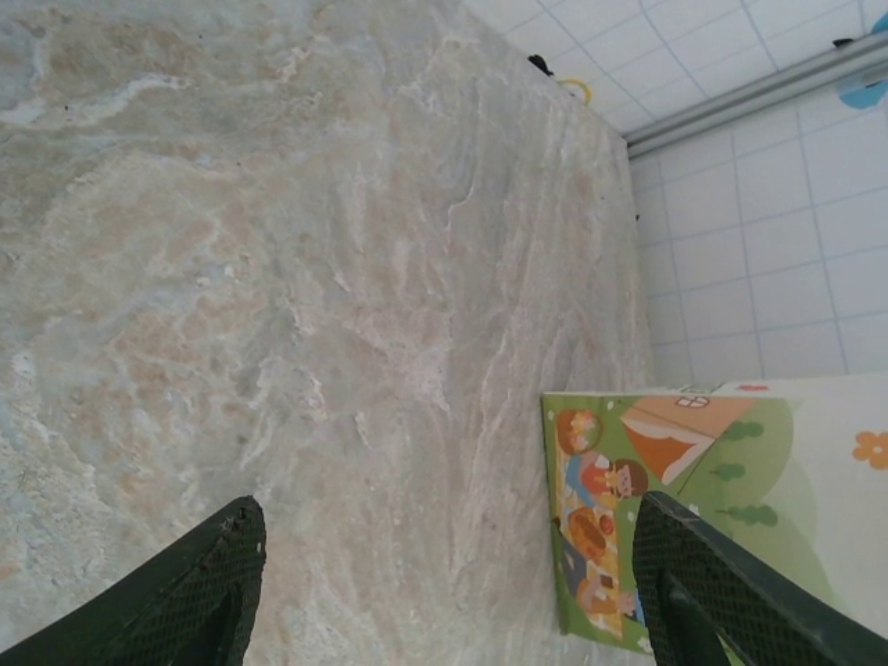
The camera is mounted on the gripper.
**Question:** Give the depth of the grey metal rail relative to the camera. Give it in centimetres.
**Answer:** about 61.8 cm

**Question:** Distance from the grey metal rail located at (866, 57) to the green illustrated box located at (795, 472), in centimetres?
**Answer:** about 55.7 cm

